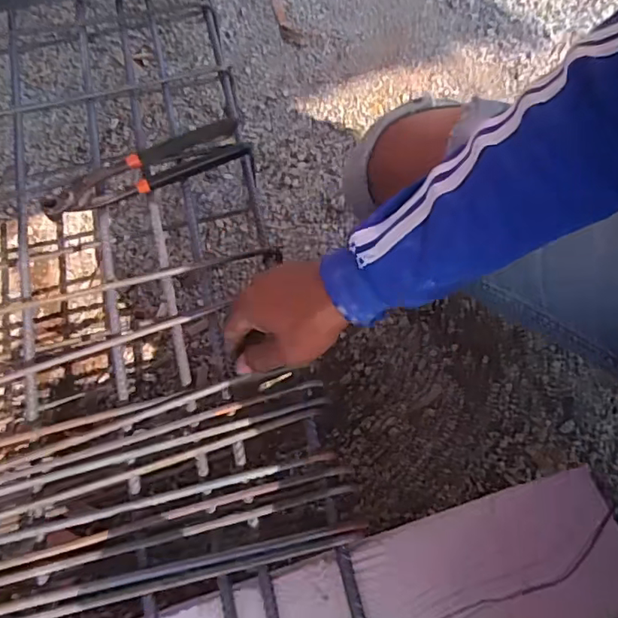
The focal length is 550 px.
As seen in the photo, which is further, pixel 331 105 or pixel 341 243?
pixel 331 105

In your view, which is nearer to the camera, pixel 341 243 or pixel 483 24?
pixel 341 243

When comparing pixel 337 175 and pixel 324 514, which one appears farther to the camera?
pixel 337 175

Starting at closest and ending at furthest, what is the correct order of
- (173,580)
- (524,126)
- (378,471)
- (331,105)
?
(524,126) < (173,580) < (378,471) < (331,105)

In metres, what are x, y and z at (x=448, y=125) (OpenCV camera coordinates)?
(0.116, -0.155, 0.462)

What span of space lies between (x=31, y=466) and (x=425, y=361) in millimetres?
463

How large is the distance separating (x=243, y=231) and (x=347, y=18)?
441 millimetres

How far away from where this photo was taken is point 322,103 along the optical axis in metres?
0.849

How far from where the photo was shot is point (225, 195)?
0.794m

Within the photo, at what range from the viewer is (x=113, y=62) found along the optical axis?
0.892 meters

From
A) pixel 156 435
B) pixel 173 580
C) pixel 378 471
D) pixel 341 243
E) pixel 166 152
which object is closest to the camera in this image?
pixel 173 580

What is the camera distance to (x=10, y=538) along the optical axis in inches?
17.15

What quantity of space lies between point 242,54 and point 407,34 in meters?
0.276

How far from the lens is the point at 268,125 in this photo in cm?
83.9

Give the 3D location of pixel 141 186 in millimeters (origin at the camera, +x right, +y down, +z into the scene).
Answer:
(-176, -129, 560)

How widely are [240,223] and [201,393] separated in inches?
14.43

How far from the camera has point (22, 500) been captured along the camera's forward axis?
0.447 metres

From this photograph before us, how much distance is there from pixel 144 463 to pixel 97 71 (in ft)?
2.313

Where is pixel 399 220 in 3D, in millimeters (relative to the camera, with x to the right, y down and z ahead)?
(62, -61, 380)

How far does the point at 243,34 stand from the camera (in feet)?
2.967

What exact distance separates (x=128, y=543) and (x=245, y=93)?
27.15 inches

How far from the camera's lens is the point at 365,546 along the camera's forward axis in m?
0.444

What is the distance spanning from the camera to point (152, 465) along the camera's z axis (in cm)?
45.7
